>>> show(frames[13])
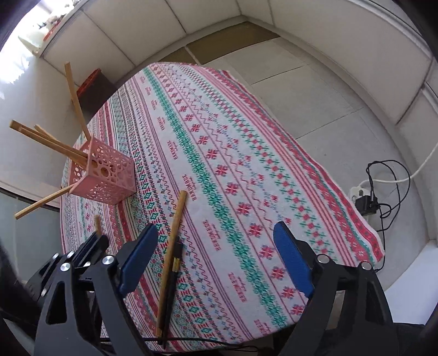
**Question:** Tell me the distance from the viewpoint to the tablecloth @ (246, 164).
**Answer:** 20.5 centimetres.

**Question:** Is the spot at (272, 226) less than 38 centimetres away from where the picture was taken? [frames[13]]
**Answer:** Yes.

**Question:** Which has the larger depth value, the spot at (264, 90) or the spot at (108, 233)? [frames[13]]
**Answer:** The spot at (264, 90).

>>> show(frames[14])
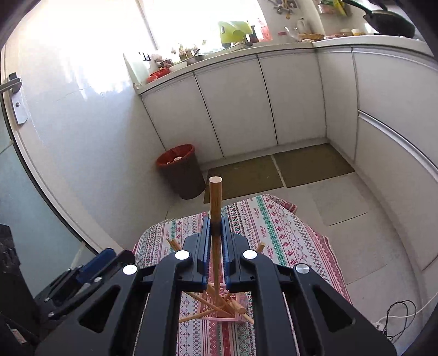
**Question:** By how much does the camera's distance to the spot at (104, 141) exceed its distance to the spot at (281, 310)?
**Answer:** 59.8 centimetres.

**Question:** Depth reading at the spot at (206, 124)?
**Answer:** 107.4 centimetres.

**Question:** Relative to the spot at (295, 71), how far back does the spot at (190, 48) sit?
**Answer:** 40.5 centimetres.

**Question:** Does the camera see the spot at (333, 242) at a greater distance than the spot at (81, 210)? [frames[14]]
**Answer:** Yes.

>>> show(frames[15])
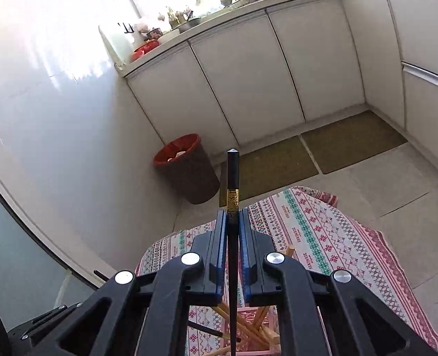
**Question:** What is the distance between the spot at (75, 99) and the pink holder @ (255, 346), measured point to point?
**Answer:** 90.8 centimetres.

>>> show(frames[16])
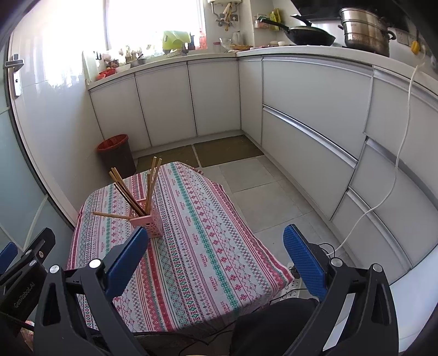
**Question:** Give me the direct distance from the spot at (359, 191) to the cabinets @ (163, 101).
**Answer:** 132.8 centimetres.

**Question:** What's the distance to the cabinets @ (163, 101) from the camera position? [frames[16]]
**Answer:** 115.1 centimetres.

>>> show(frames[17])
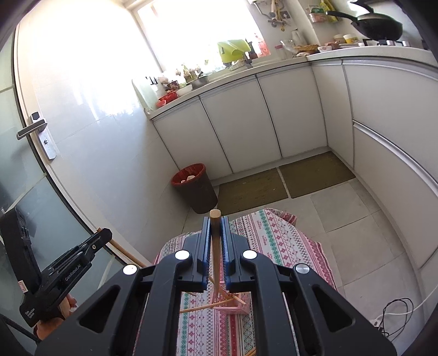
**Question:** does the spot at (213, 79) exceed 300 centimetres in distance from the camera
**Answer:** No.

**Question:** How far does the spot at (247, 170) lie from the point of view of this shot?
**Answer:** 132.2 centimetres.

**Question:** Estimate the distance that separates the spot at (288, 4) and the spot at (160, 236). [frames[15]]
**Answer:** 123.8 centimetres.

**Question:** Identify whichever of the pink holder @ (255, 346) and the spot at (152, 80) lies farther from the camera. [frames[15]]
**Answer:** The spot at (152, 80).

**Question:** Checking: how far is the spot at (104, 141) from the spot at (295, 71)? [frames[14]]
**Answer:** 113.2 centimetres.

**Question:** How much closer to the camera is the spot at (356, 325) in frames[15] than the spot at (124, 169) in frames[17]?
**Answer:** 74.4 centimetres.

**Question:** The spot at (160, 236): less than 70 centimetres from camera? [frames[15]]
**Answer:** No.

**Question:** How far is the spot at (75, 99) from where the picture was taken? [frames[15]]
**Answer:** 65.1 centimetres.

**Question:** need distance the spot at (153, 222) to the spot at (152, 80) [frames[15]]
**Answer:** 70.7 centimetres.

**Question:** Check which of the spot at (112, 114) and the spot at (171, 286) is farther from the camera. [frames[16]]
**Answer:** The spot at (112, 114).

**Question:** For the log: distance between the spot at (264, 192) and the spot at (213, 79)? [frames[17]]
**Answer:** 107.4 centimetres.

